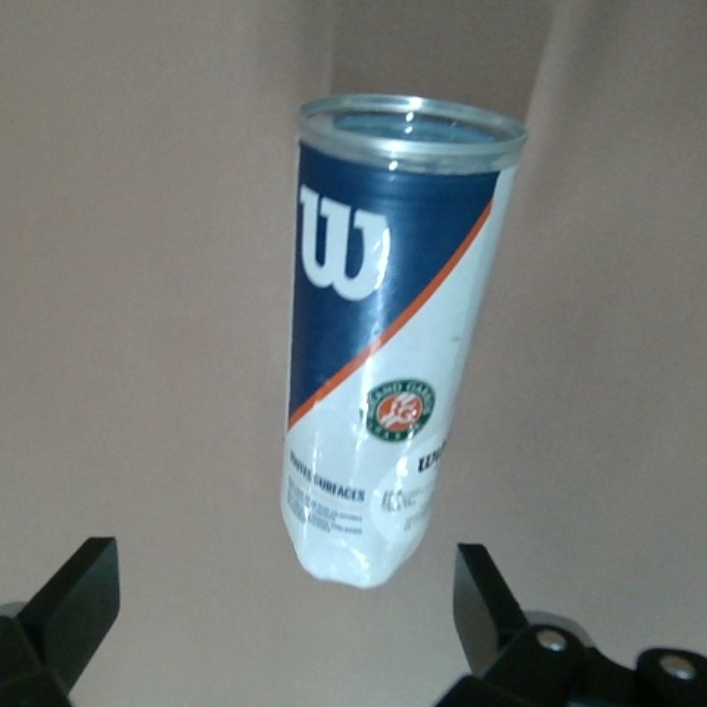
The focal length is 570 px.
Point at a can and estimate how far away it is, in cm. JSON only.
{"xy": [383, 323], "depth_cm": 18.6}
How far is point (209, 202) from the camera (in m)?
0.25
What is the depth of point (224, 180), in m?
0.25
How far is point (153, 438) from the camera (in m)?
0.34
